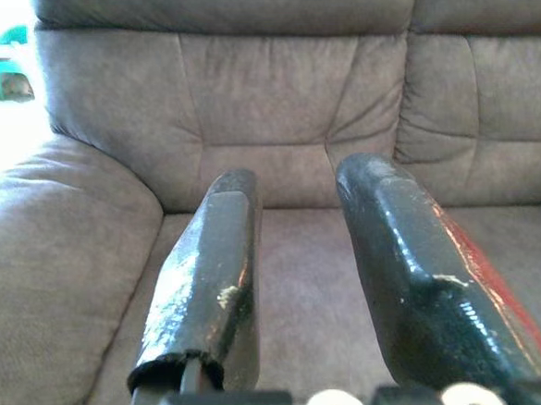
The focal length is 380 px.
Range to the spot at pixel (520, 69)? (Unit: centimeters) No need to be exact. 69 centimetres
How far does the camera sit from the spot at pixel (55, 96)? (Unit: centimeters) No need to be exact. 63 centimetres
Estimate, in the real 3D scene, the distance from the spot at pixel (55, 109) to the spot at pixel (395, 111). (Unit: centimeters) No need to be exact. 63 centimetres
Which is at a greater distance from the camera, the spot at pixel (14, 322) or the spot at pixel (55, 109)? the spot at pixel (55, 109)
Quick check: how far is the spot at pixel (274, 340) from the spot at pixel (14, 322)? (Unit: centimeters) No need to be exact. 28 centimetres
